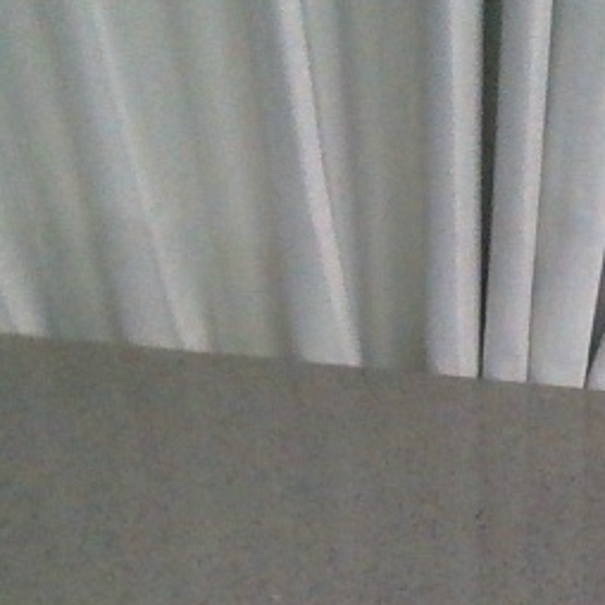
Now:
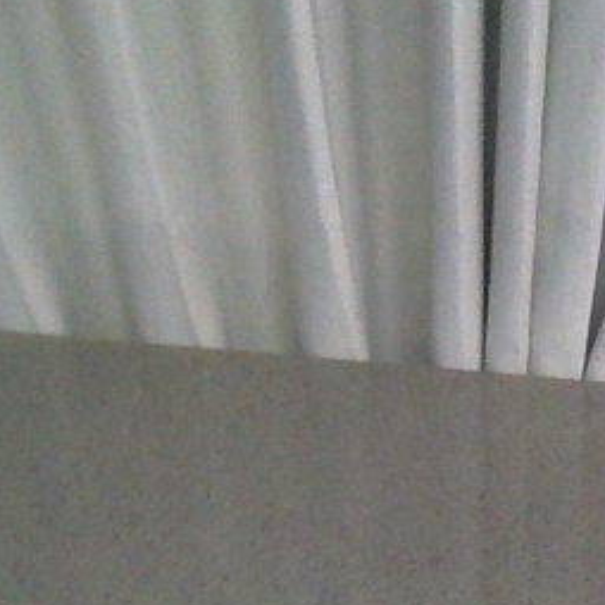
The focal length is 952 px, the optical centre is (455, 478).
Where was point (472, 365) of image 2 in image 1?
[469, 372]
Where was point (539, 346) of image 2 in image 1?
[539, 352]
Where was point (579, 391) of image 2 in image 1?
[581, 401]
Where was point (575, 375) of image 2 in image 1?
[576, 383]
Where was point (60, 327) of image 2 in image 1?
[40, 328]
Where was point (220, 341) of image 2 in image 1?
[206, 344]
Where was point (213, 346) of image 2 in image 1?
[199, 349]
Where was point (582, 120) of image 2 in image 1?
[586, 118]
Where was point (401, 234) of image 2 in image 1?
[395, 236]
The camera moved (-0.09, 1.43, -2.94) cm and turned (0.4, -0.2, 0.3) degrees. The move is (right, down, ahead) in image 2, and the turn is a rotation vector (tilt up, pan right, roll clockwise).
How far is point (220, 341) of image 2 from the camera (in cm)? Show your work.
Match in image 1: (206, 344)
Lens distortion: small
Corrected for the turn = (206, 344) rotated by (-0.4, 0.2, -0.3) degrees = (209, 352)
Shift in x = 209 - 220 = -11 px
Pixels from centre = 209 - 455 = -246 px
Depth = (focal length * move right - pixels from centre * move ahead) / shift = (952 * (-0.09) - (-246) * (-2.94)) / (-11) = (-85.68 - 723.24) / (-11) = -808.92 / (-11) = 73.5 cm
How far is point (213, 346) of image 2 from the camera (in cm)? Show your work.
Match in image 1: (199, 349)
Lens distortion: small
Corrected for the turn = (199, 349) rotated by (-0.4, 0.2, -0.3) degrees = (202, 357)
Shift in x = 202 - 213 = -11 px
Pixels from centre = 202 - 455 = -253 px
Depth = (focal length * move right - pixels from centre * move ahead) / shift = (952 * (-0.09) - (-253) * (-2.94)) / (-11) = (-85.68 - 743.82) / (-11) = -829.5 / (-11) = 75.4 cm
